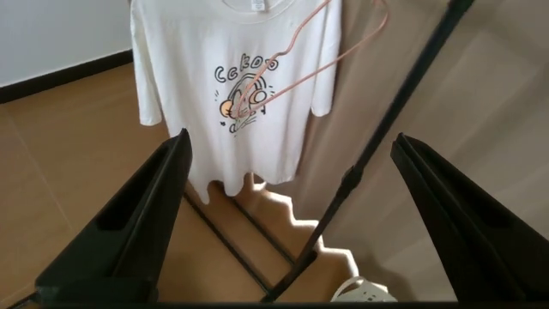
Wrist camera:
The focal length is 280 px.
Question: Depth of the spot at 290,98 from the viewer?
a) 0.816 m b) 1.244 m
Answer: a)

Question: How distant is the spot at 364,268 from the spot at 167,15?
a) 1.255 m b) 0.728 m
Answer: a)

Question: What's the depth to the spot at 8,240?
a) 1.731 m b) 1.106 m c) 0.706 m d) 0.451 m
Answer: b)

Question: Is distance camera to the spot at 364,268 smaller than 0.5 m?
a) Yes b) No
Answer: b)

